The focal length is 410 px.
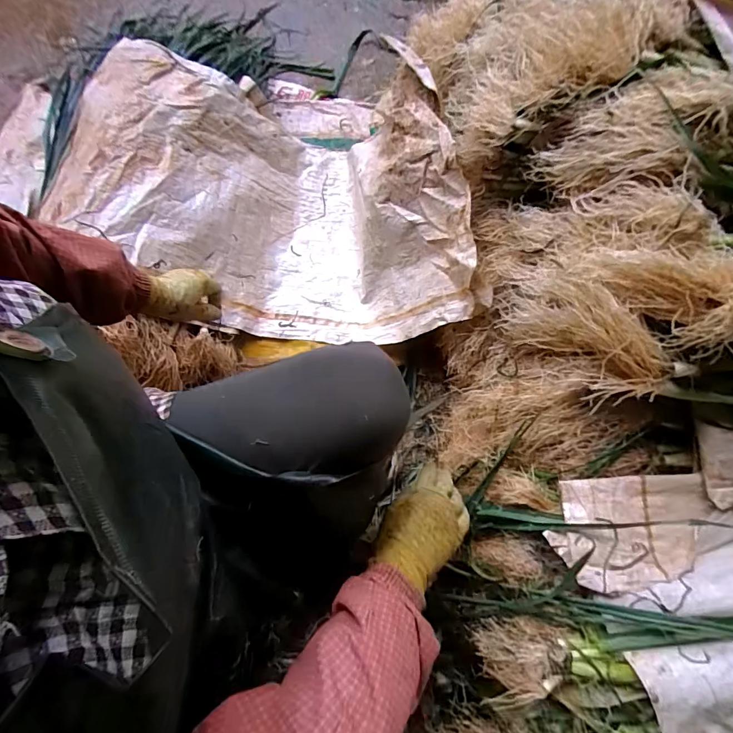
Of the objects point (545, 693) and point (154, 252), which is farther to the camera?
point (154, 252)

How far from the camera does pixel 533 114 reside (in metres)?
0.49

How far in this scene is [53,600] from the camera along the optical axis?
0.18m

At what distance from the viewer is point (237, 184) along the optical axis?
2.522 ft

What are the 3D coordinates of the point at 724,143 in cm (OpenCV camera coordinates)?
(36.7, -22.9, 41.7)

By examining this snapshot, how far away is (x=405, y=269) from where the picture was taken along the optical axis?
69.7 cm

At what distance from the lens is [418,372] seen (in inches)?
29.74

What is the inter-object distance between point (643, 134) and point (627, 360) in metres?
0.23

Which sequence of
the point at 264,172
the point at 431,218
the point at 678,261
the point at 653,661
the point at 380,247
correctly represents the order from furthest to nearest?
the point at 264,172, the point at 380,247, the point at 431,218, the point at 653,661, the point at 678,261

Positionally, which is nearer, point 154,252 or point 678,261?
point 678,261

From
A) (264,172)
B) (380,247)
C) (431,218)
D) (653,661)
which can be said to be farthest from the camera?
(264,172)

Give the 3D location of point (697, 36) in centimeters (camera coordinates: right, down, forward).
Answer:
(39.7, -39.6, 48.8)

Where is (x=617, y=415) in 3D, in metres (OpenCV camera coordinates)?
(0.311, 0.060, 0.504)

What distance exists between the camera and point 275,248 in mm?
809

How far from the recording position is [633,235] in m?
0.43

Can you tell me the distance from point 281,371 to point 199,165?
568mm

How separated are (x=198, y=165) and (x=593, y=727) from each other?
0.97 metres

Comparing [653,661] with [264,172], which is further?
[264,172]

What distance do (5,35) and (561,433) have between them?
4.751 feet

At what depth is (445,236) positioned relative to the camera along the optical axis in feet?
2.00

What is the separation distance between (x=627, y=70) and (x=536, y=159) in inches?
4.58

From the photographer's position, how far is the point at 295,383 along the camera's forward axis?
1.149 ft

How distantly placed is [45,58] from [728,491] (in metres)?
1.49
